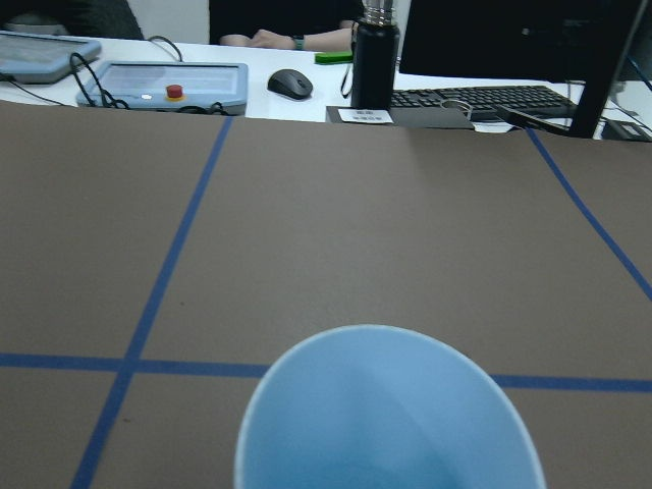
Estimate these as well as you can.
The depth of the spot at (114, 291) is 349 millimetres.
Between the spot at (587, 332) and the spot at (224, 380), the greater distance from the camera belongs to the spot at (587, 332).
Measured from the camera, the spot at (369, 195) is 481 millimetres away.
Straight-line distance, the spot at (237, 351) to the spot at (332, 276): 102 millimetres.
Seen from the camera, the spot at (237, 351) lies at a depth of 313 millimetres.
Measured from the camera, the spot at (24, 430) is 261 millimetres away.
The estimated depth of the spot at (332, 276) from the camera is 378 millimetres.
